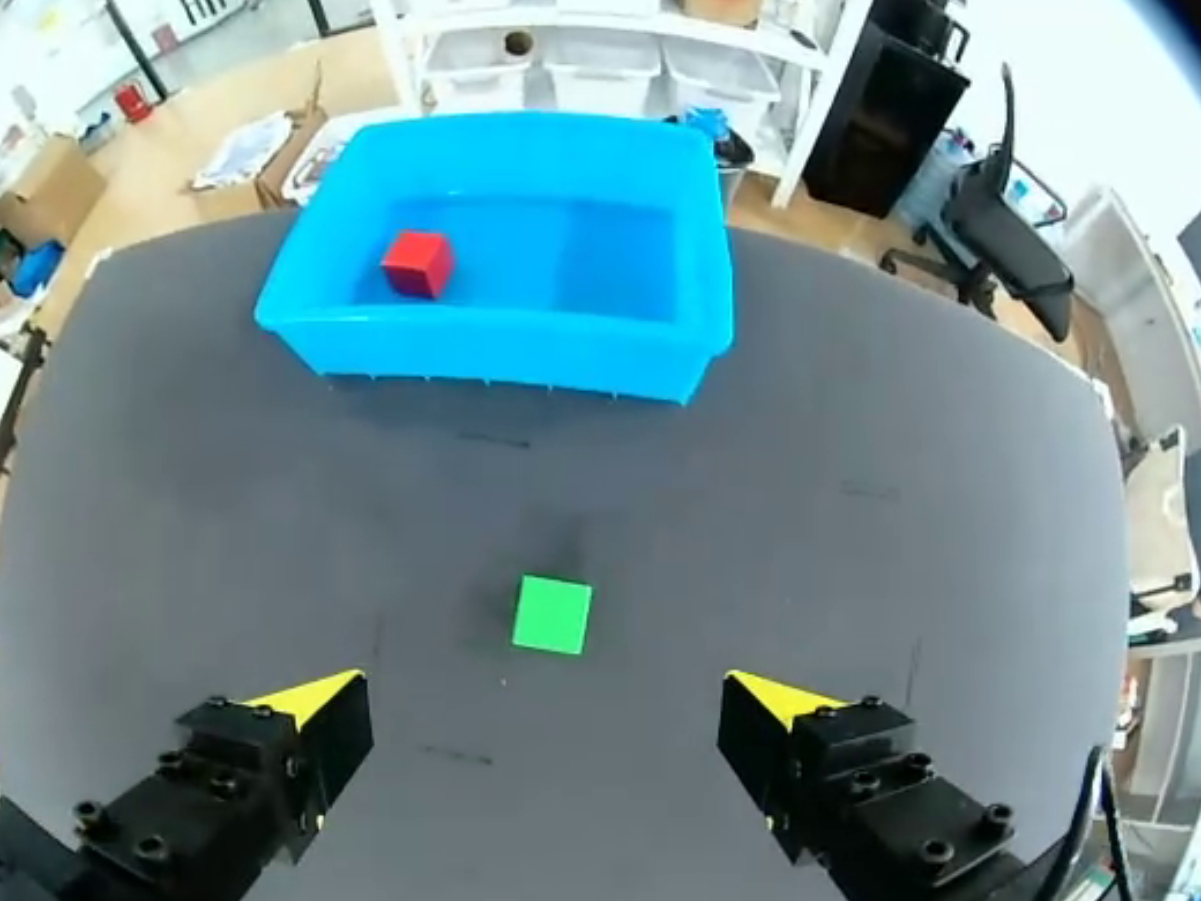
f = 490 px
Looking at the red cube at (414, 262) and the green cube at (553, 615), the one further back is the red cube.
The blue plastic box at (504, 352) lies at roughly 21.9 cm from the camera.
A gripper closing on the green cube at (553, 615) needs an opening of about 3.0 cm.
